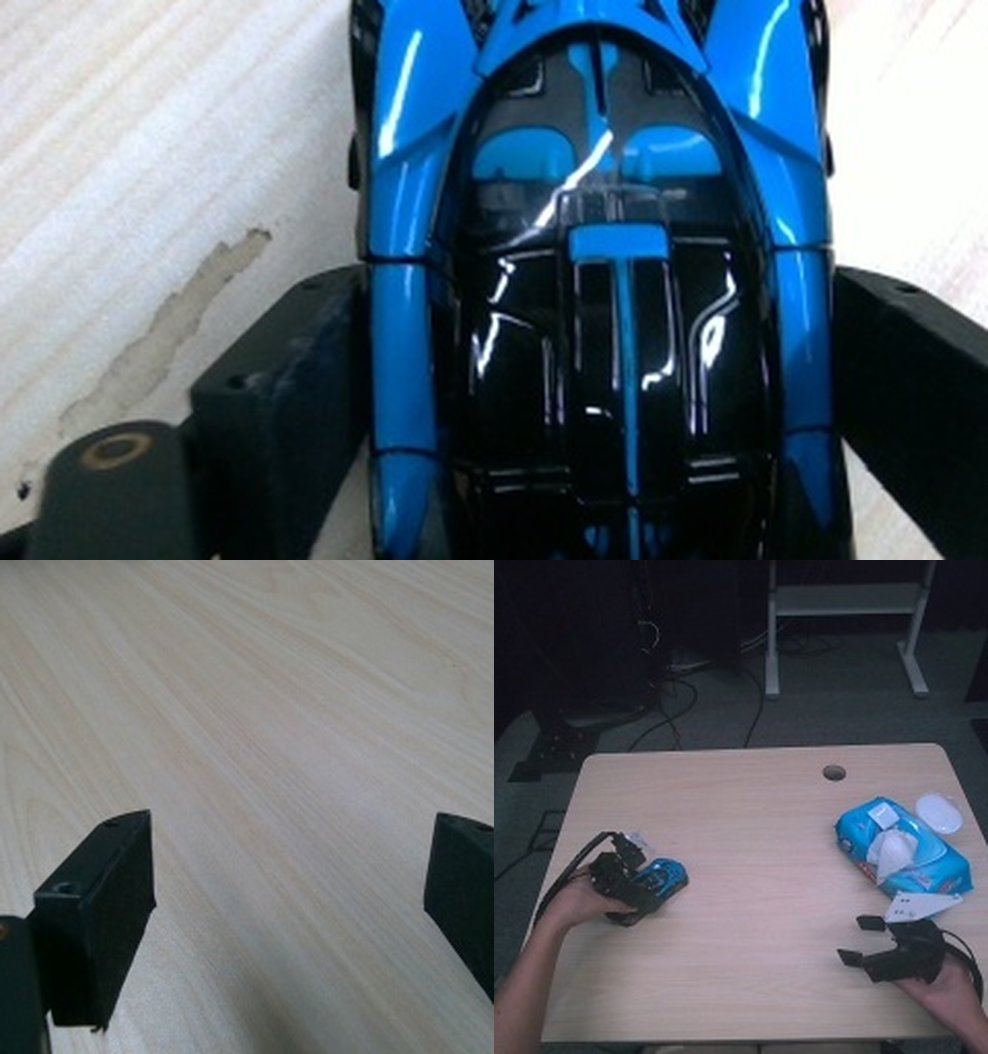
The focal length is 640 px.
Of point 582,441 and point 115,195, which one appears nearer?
point 582,441

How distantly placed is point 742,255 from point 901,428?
0.090ft

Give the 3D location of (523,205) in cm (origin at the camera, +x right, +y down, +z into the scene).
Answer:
(0.4, -0.9, 7.5)

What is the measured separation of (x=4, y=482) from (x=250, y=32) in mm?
84

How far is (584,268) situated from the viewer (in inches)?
2.74

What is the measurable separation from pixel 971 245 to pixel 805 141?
5.9 cm

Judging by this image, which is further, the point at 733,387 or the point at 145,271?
the point at 145,271

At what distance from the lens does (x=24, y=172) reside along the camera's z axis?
0.11 metres

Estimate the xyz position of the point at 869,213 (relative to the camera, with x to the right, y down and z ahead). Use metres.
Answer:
(0.067, -0.012, 0.107)

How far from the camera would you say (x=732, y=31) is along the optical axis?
75mm

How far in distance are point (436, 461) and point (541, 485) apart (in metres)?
0.01

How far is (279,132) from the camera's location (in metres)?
0.11

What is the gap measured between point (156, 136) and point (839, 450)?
0.12 metres

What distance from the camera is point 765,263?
0.07 metres

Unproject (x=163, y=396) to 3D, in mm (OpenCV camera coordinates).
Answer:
(-54, 19, 110)

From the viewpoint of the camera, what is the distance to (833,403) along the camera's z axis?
0.244 feet

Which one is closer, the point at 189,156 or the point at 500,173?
the point at 500,173

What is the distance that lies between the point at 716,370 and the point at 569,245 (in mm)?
22

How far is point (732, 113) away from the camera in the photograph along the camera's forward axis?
0.245ft

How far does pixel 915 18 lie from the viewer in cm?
10.9

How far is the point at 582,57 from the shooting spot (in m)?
0.08
